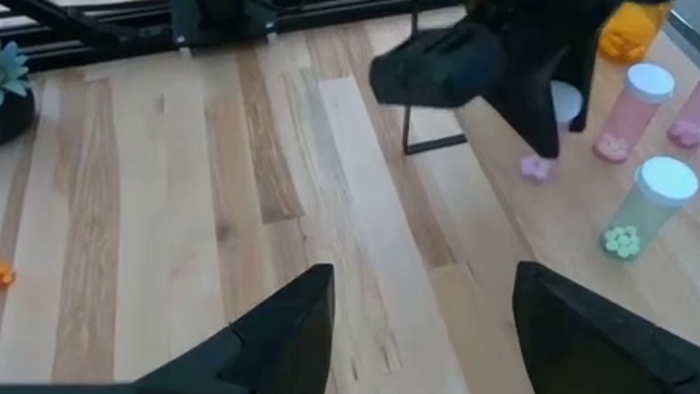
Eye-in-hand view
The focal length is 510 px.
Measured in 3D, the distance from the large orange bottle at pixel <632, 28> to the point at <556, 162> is 133 mm.
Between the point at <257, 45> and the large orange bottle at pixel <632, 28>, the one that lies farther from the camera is the point at <257, 45>.
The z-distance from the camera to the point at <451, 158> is 518 mm.
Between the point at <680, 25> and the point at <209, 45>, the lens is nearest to the point at <209, 45>.
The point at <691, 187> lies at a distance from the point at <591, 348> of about 204 mm.
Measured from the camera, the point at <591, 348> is 71 mm away.
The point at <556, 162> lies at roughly 320 mm from the camera.
